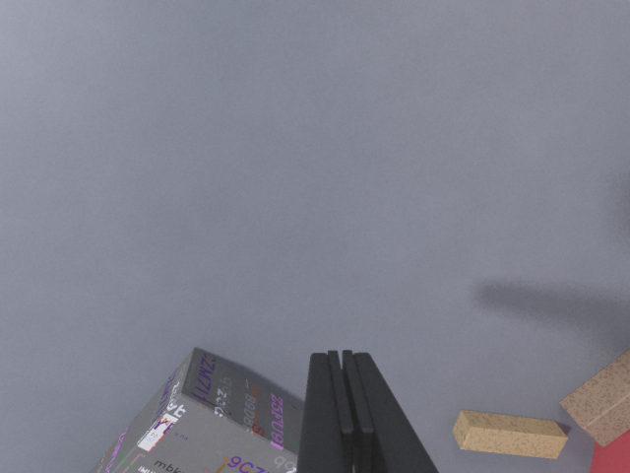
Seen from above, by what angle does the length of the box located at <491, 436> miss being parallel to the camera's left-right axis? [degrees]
13°
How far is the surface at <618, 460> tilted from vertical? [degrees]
0°
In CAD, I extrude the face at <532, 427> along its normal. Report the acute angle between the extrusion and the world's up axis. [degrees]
90°
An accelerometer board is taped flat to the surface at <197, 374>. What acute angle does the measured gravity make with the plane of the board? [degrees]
0°
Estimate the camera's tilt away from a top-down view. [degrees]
22°
